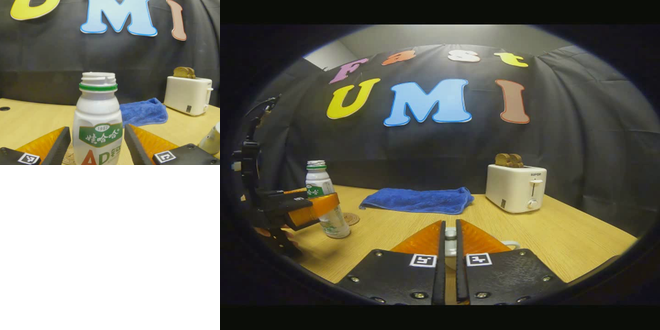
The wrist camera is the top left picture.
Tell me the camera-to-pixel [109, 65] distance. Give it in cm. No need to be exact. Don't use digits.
Fifty-six centimetres
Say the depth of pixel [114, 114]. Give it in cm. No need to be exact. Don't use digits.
Twelve centimetres
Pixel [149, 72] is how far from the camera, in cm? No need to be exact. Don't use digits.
Sixty centimetres
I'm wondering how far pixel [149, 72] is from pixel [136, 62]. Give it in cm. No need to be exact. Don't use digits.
Ten centimetres
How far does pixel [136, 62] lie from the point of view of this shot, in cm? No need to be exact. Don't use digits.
Fifty-eight centimetres
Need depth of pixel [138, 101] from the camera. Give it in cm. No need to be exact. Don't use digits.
Fifty-eight centimetres
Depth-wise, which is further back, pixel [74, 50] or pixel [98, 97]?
Pixel [74, 50]
